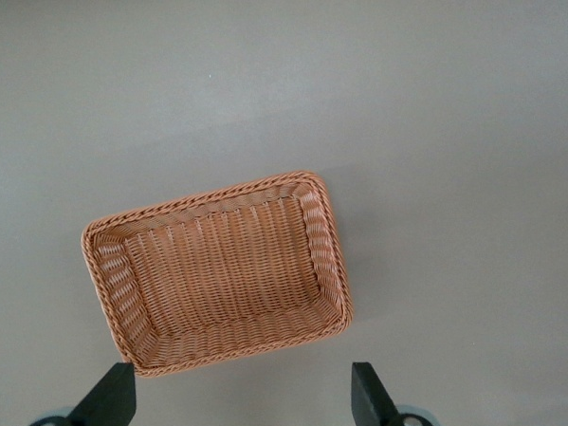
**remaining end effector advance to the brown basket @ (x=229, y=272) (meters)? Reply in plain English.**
That'd be 0.405 meters.

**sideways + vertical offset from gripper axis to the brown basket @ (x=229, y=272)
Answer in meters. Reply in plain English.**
Shift 0.049 meters to the left and 0.037 meters down.

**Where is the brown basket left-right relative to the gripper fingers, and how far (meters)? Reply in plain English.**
Close to 0.049 meters to the left.

